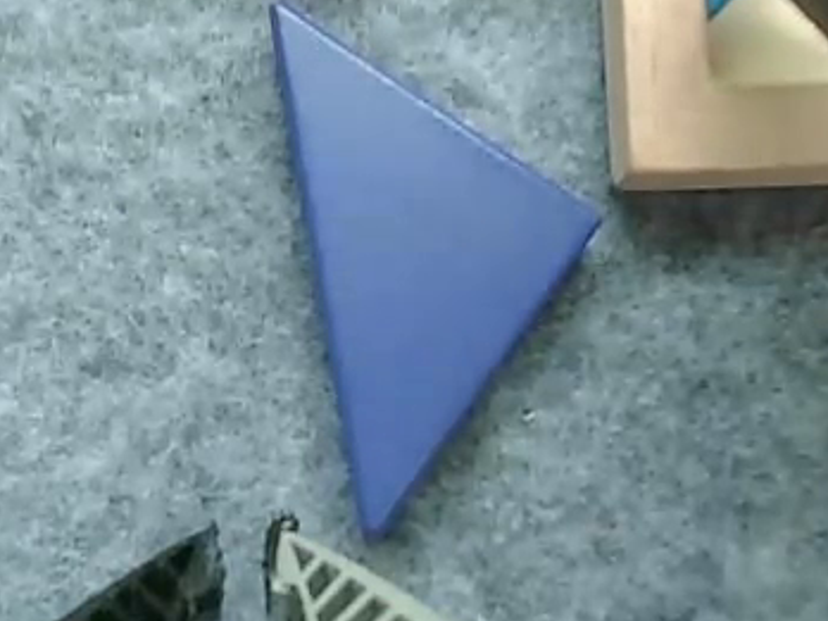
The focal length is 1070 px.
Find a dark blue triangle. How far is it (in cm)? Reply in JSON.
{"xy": [422, 272], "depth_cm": 12.6}
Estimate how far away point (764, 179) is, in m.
0.127
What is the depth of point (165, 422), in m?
0.135
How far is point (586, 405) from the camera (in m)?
0.133
